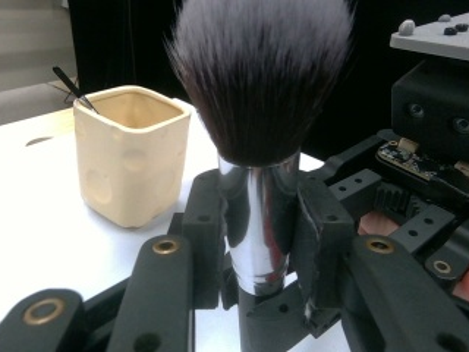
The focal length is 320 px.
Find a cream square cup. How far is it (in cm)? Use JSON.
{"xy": [129, 157], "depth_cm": 25.4}
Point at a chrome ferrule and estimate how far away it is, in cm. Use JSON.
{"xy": [258, 220], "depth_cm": 7.8}
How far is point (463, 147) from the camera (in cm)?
12.4
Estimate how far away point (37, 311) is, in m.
0.056
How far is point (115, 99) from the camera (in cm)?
30.5
